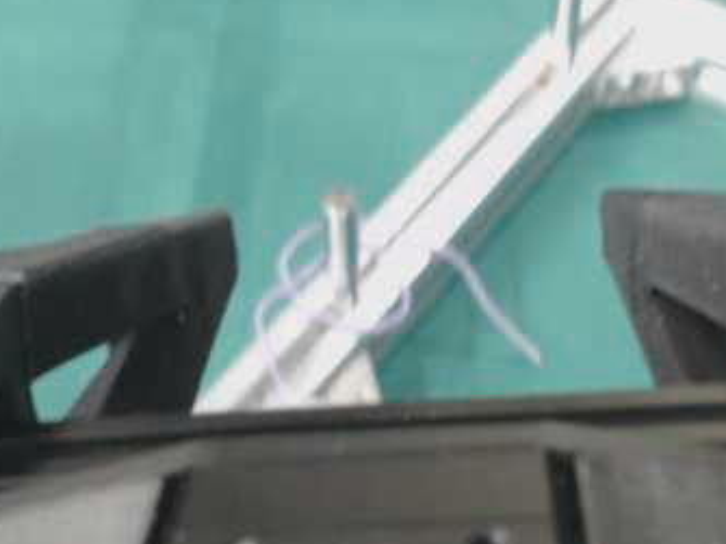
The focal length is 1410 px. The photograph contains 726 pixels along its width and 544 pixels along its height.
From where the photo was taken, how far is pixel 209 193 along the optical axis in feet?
1.643

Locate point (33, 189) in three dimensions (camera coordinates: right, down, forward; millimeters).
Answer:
(-116, -29, 505)

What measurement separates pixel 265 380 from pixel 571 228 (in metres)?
0.138

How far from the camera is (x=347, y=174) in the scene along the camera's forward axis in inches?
20.29

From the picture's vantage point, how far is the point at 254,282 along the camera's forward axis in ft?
1.544

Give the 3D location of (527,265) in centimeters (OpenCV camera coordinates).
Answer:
(5.8, -0.2, 49.7)

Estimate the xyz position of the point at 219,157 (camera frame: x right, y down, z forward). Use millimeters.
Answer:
(-52, -42, 519)

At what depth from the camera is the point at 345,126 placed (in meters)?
0.531

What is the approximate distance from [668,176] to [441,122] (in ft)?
0.285

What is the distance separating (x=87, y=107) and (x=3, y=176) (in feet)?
0.144

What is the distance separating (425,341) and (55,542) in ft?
1.230

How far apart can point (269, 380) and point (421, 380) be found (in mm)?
56

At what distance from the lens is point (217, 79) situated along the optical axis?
54.4cm

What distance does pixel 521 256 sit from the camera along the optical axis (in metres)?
0.499

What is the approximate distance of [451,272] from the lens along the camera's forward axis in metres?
0.482

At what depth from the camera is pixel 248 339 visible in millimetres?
460

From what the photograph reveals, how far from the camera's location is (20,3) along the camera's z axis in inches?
22.17
